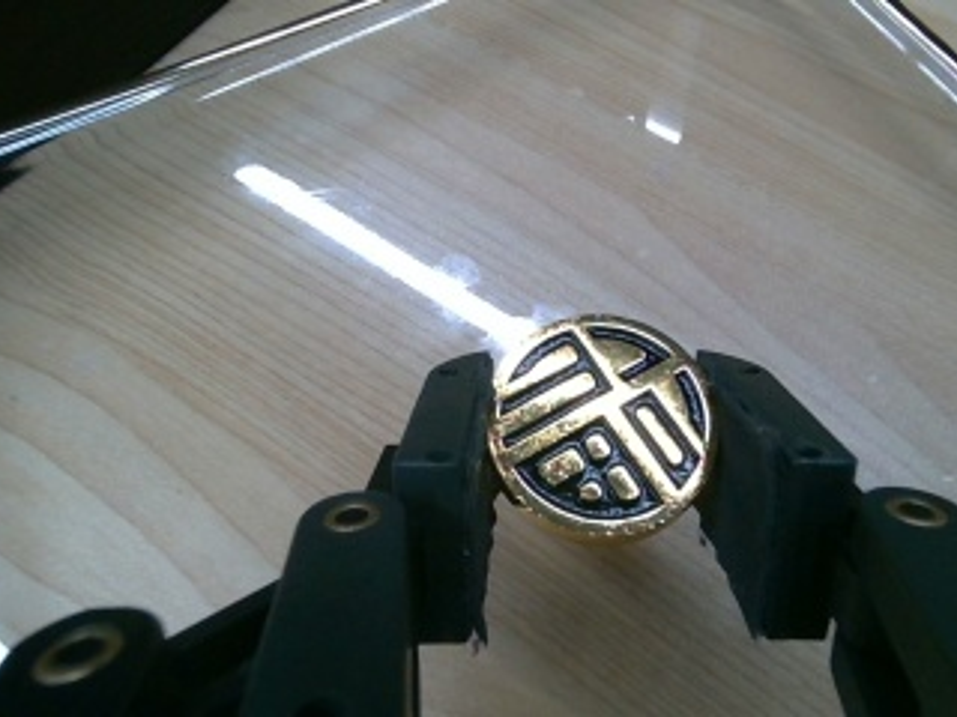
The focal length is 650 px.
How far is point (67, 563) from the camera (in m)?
0.129
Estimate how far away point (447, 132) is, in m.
0.167
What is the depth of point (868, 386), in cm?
14.1
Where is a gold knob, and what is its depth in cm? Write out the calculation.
Location: (602, 431)
Edge pixels: (601, 318), (601, 539)
Apparent size = 539 - 318 = 221 px
Physical size ~ 3.1 cm
Distance = focal length * physical size / apparent size = 650 * 3.1 / 221 = 9.1 cm
